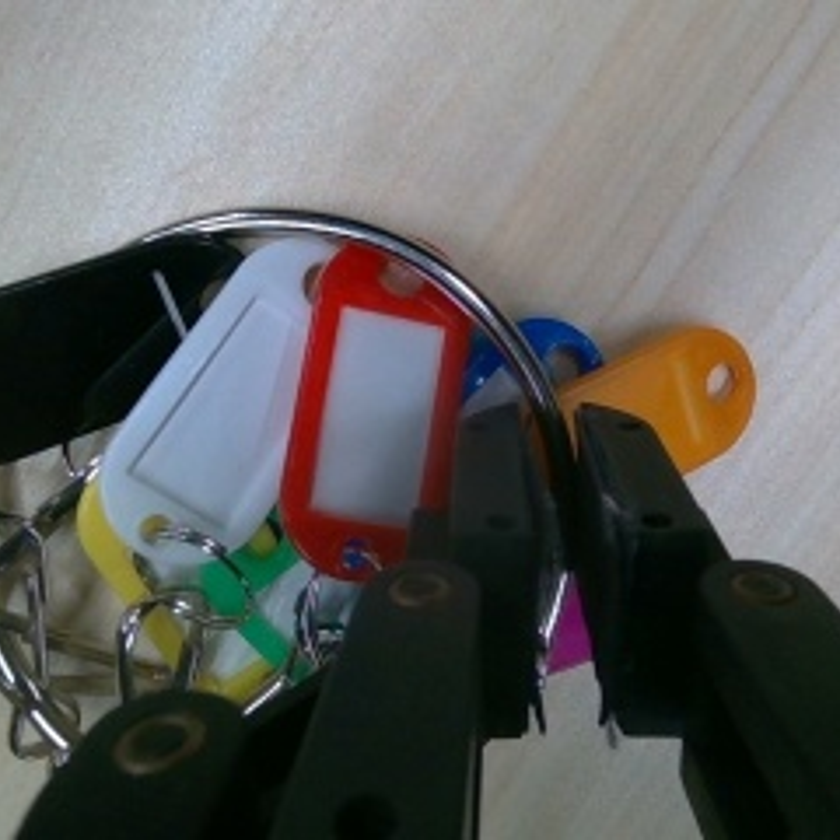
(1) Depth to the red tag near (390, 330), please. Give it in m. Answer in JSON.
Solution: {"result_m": 0.086}
